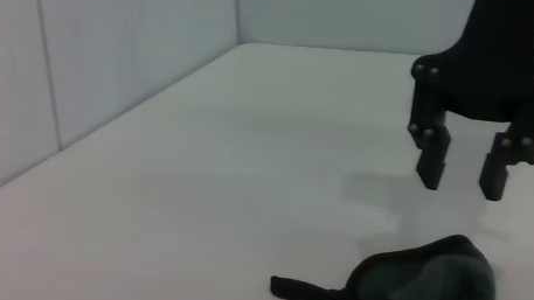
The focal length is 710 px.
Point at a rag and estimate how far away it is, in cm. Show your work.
Location: (421, 298)
Edges: (272, 294), (494, 294)
Span in the image = 494 - 272 = 222 px
Real span ≈ 13.0 cm
Distance from the camera = focal length * real span / span in the image = 710 * 13.0 / 222 = 41.6 cm
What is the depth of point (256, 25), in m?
0.964
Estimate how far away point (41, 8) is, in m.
0.603
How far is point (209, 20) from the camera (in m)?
0.891
